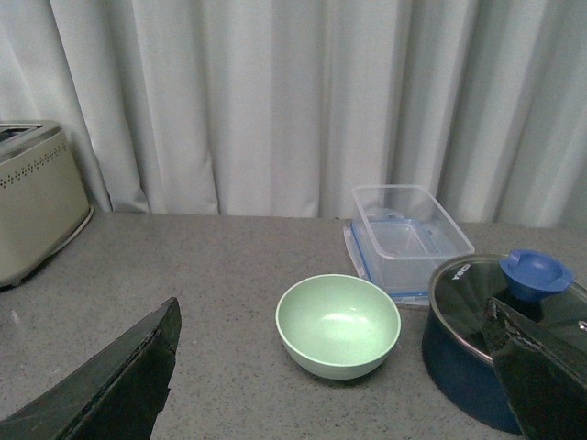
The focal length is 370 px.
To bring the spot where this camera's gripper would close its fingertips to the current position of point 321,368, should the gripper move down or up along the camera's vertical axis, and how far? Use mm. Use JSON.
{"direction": "down", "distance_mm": 117}

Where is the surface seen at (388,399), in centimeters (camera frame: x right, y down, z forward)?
(9.6, 17.7, 36.8)

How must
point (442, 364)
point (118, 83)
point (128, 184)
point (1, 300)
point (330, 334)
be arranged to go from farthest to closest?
point (128, 184) > point (118, 83) > point (1, 300) > point (330, 334) > point (442, 364)

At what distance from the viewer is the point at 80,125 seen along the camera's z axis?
24.06 inches

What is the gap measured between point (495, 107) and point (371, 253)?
0.323 m

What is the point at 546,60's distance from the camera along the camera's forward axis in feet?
1.820

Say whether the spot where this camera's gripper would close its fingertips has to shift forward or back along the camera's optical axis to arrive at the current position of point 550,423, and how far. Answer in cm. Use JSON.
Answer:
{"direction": "back", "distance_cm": 2.4}

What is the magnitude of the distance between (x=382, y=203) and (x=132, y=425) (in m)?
0.613

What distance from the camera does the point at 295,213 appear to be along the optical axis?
0.684 metres

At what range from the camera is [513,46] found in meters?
0.532

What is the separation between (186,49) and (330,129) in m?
0.255

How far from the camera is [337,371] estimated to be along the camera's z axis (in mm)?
350

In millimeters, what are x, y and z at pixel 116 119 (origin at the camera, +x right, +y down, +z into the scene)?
(-291, -172, 593)

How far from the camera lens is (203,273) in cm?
54.5

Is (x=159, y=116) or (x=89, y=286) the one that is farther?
(x=159, y=116)

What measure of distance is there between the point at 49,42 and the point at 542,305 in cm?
72.1

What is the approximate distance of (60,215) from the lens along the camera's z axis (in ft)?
1.951

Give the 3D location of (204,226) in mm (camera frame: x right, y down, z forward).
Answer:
(-162, 4, 659)

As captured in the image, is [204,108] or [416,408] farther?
[204,108]

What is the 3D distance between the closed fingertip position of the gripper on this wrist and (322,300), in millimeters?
357

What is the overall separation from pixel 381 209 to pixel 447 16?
0.312 metres

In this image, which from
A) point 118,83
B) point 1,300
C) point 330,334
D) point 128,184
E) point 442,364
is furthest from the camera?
point 128,184

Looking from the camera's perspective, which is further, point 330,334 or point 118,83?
point 118,83

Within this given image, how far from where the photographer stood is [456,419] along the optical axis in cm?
35.0

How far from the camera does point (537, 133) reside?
61.3 cm

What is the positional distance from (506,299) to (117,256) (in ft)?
1.794

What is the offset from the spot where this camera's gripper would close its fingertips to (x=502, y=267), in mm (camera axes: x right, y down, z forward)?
(183, 16, 232)
